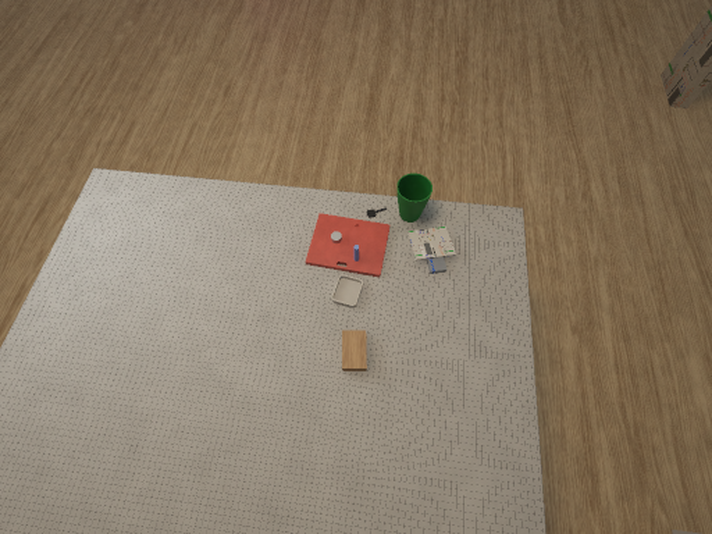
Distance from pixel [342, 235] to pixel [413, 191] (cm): 21.4
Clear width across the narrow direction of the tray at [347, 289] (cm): 5.4
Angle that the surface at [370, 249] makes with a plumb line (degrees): 90
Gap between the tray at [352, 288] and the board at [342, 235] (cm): 1.7
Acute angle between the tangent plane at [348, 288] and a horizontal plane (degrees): 1
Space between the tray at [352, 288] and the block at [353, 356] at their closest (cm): 6.3
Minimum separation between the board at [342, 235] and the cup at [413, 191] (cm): 3.8
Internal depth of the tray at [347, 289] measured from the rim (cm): 1.3
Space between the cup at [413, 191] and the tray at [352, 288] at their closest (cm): 20.4
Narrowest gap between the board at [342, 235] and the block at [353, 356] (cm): 14.7
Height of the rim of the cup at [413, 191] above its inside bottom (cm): 11.0
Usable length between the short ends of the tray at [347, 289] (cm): 6.5
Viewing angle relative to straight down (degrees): 27
